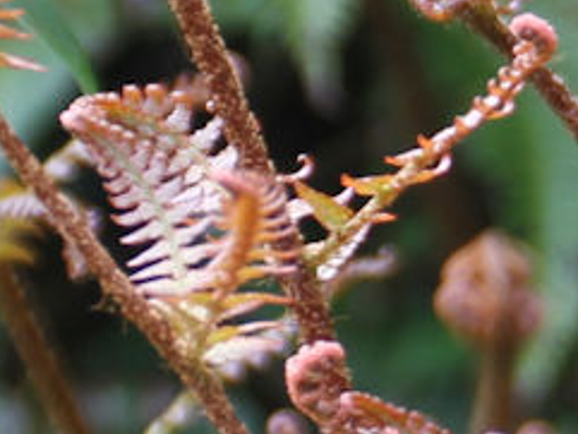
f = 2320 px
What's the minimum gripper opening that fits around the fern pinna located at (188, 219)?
0.8 inches.

